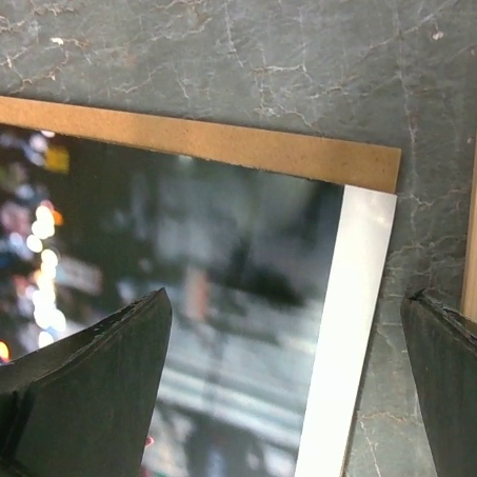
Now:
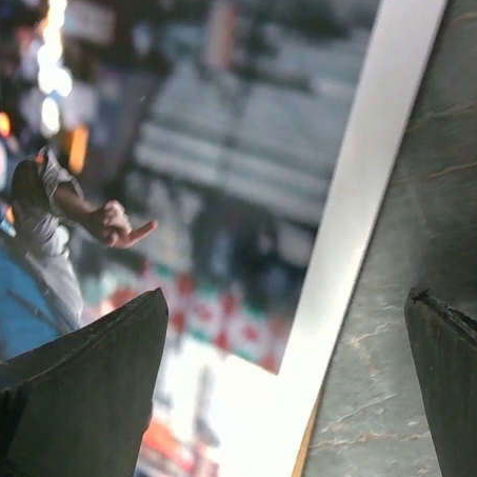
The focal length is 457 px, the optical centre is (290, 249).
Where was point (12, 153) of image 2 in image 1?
hidden
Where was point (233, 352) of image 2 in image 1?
out of view
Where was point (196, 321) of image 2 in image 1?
out of view
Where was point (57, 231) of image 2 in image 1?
hidden
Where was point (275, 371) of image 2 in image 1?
out of view
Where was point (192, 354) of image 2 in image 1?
out of view
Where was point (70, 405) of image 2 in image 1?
on the gripper
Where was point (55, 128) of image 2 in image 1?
hidden
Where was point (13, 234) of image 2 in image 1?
hidden
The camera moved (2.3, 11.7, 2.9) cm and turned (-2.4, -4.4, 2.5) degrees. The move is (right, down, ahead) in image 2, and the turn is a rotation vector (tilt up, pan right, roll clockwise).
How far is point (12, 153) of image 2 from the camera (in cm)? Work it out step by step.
Same point in image 1: hidden, so can't triangulate
Depth ~ 20.4 cm
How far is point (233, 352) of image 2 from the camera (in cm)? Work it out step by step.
Same point in image 1: out of view, so can't triangulate
Depth ~ 18.6 cm
